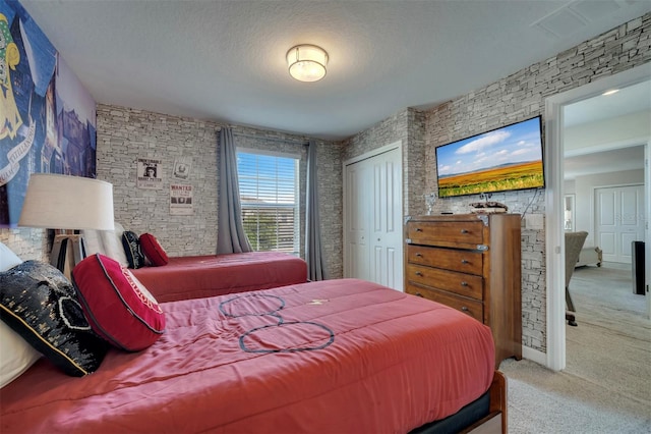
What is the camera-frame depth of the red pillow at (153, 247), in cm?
271.5
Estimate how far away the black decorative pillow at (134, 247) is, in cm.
260.2
